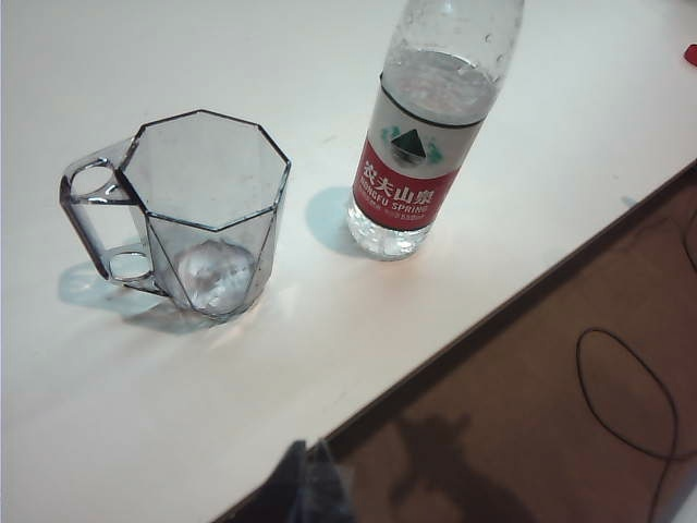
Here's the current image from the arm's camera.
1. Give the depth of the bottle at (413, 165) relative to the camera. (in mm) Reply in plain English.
It's about 272 mm away.
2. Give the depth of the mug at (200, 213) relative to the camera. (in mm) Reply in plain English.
It's about 300 mm away.
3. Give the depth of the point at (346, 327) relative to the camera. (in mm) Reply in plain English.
It's about 324 mm away.
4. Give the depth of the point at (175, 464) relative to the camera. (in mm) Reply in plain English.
It's about 258 mm away.
